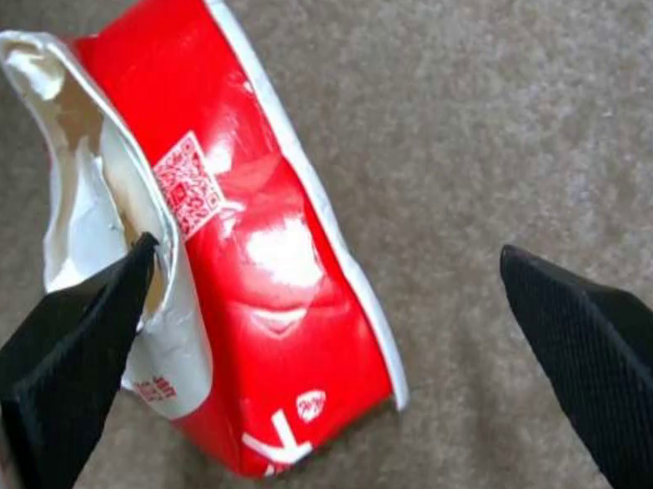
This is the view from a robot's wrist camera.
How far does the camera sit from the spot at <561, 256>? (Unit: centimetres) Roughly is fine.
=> 18 centimetres
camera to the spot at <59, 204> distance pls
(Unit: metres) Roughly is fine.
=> 0.13 metres
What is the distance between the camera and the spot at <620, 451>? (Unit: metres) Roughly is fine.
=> 0.08 metres
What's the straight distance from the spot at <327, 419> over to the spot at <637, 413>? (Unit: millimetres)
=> 78 millimetres
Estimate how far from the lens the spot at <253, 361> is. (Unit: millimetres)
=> 124 millimetres
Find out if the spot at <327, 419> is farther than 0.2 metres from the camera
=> no
